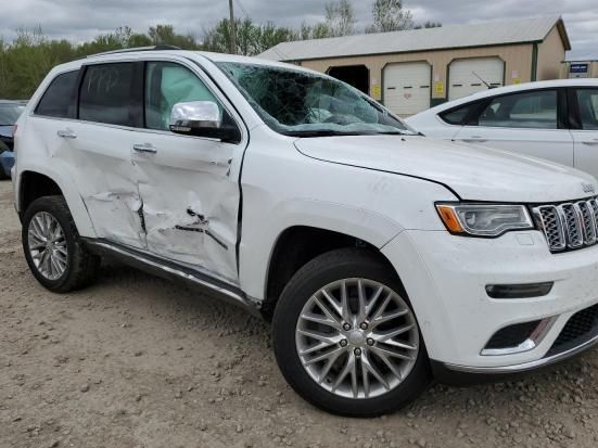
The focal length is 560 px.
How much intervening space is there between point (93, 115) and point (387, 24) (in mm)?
50099

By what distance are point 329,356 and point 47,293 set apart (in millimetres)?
2847

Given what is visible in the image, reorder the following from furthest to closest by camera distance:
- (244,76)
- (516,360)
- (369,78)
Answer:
(369,78) → (244,76) → (516,360)

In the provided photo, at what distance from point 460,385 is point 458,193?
80 cm

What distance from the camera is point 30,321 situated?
12.8ft

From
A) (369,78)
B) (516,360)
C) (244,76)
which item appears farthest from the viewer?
(369,78)

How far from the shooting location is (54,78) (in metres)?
4.46

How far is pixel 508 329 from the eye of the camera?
2228 millimetres

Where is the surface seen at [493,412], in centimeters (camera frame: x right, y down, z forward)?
(94, 91, 267)

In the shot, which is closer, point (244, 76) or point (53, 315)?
point (244, 76)

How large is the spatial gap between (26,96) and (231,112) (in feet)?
143

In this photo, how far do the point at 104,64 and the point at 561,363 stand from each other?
137 inches

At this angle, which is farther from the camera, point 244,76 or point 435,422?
point 244,76

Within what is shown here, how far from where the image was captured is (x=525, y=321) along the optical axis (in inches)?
86.9

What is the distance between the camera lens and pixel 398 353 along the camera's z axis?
2.47 metres

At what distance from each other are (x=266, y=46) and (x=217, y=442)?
4187cm

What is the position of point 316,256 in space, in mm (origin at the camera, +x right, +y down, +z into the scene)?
(90, 167, 2849)

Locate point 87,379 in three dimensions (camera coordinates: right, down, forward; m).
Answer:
(-1.16, 0.85, 3.08)

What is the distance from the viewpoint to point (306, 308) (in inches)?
102

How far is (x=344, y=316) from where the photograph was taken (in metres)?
2.54

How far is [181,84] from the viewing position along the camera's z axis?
3.41 meters

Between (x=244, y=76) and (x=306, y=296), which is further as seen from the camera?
(x=244, y=76)

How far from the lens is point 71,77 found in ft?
14.1
